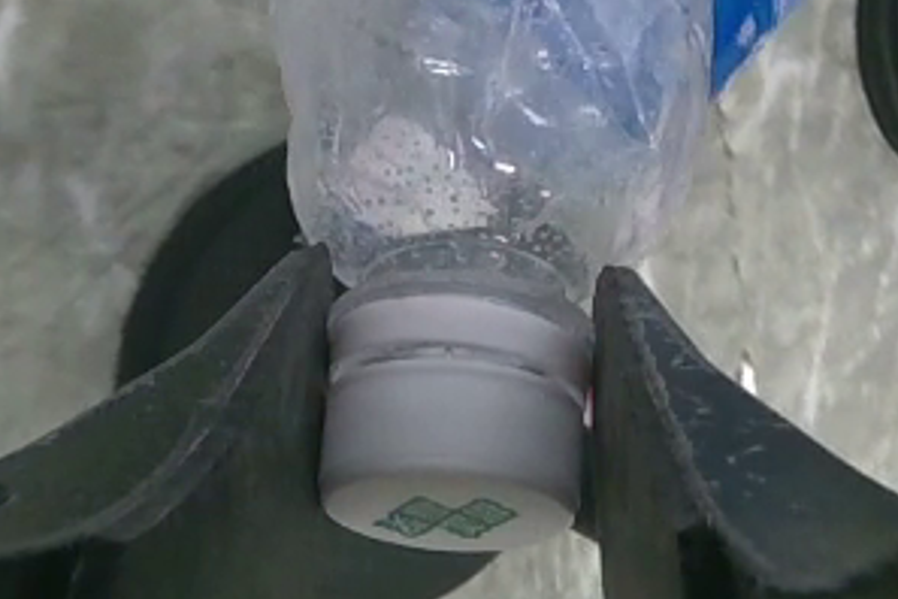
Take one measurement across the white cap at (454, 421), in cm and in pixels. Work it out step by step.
Real span ≈ 3.2 cm
Endpoints: (446, 547), (464, 279)
Span in pixels = √((464 - 446)² + (547 - 279)²) = 269 px
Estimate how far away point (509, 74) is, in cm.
15.0
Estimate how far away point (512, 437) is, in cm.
12.5
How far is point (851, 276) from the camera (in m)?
0.363
